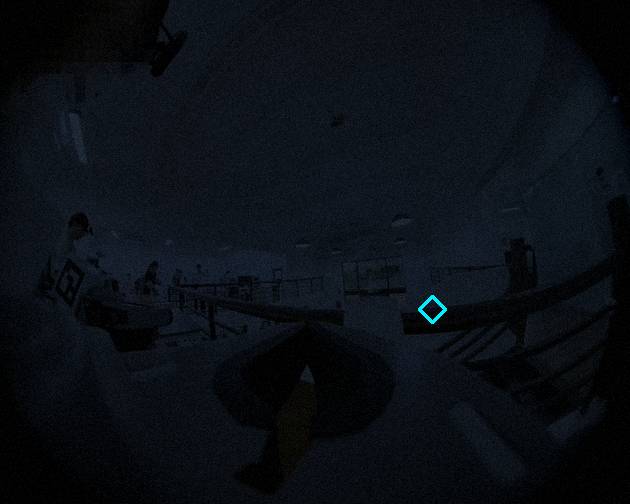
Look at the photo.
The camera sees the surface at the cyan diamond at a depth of 37.6 centimeters.
